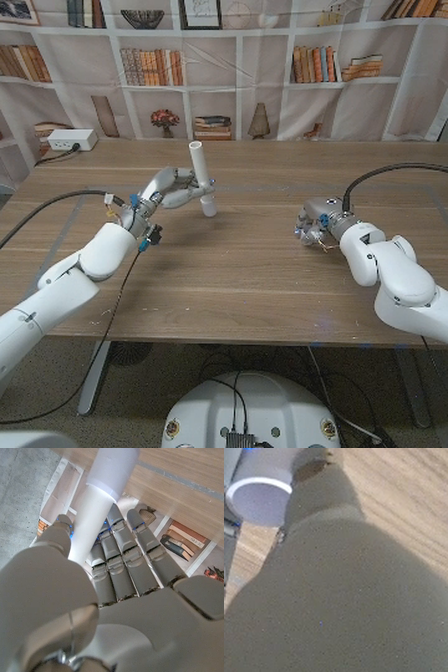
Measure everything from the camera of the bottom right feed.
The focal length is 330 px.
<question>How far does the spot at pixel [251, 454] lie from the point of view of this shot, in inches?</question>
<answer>~4.9 inches</answer>
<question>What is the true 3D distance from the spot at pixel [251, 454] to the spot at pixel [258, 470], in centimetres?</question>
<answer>~0.8 centimetres</answer>
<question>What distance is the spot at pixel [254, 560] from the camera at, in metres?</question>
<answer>~0.297 metres</answer>
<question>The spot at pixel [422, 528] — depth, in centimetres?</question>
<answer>~21.7 centimetres</answer>
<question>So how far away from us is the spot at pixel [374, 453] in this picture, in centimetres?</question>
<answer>~17.1 centimetres</answer>
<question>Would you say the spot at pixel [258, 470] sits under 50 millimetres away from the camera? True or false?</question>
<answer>False</answer>
